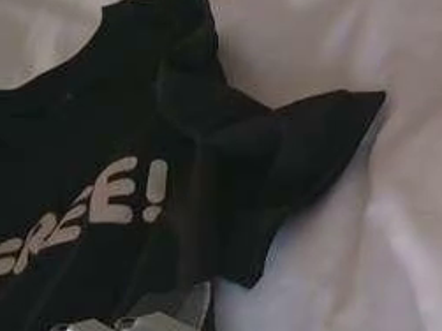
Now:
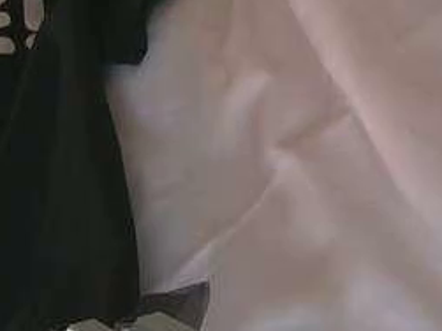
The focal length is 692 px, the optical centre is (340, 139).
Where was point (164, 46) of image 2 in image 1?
[279, 278]
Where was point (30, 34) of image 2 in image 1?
[150, 206]
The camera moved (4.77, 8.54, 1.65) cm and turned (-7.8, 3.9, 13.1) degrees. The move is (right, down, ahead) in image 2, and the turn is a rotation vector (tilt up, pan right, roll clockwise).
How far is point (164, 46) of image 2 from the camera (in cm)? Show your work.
Same point in image 1: (279, 278)
Lens distortion: small
Without the rotation = (279, 278) rotated by (7.8, -3.9, -13.1) degrees = (255, 199)
Shift in y = 199 - 46 = 153 px
Pixels from centre = 199 - 139 = 60 px
Depth = (focal length · move down - pixels from centre · move ahead) / shift = (692 · 8.54 - 60 · 1.65) / 153 = (5909.68 - 99) / 153 = 5810.68 / 153 = 38.0 cm
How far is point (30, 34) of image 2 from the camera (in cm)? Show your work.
Same point in image 1: (150, 206)
Lens distortion: small
Without the rotation = (150, 206) rotated by (7.8, -3.9, -13.1) degrees = (110, 160)
Shift in y = 160 - 34 = 126 px
Pixels from centre = 160 - 139 = 21 px
Depth = (focal length · move down - pixels from centre · move ahead) / shift = (692 · 8.54 - 21 · 1.65) / 126 = (5909.68 - 34.65) / 126 = 5875.03 / 126 = 46.6 cm
